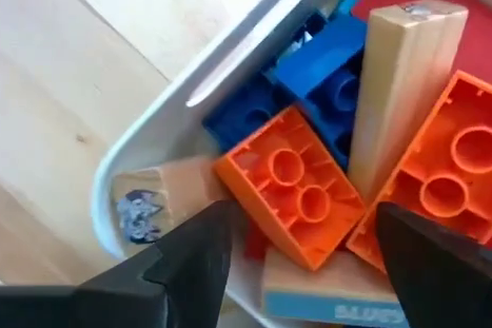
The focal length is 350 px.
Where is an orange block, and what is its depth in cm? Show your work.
Location: (281, 174)
Opposite edges: (252, 135), (336, 247)
Span in the image = √((336 − 252)² + (247 − 135)²) = 140 px
True span ≈ 4.7 cm
Distance = focal length × true span / span in the image = 350 × 4.7 / 140 = 11.8 cm
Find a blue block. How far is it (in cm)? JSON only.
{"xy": [255, 102], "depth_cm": 12.9}
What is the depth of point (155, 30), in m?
0.157
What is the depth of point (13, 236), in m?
0.171
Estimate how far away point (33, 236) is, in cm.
17.2
